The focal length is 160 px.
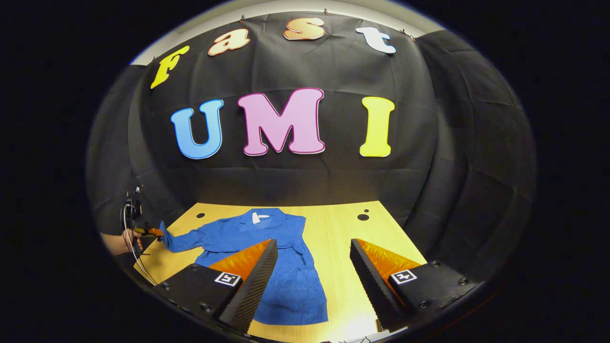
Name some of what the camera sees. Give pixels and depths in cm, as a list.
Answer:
- pale yellow wooden table (343, 238): 52.3 cm
- blue corduroy button-front garment (286, 267): 38.6 cm

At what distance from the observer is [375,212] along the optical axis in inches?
26.95

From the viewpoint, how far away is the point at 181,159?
0.626 metres

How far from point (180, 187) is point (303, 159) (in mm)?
791

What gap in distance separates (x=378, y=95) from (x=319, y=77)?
11.21 inches

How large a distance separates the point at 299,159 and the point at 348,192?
12.49 inches

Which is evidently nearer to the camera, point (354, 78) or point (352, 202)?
point (354, 78)

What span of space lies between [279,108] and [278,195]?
0.469 m

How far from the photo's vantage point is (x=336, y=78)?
521mm

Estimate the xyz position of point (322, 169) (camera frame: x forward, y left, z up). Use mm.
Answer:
(691, -71, 30)

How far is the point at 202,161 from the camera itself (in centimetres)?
64.6

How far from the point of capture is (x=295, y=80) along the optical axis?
51.8 centimetres

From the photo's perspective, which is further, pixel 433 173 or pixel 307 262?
pixel 433 173

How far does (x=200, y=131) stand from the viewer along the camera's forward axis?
1.873 feet

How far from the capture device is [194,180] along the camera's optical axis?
2.266 feet

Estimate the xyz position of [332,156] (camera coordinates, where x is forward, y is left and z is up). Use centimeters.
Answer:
(66.5, -11.4, 9.4)

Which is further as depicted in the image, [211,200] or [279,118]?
[211,200]

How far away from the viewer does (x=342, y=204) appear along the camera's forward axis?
783mm
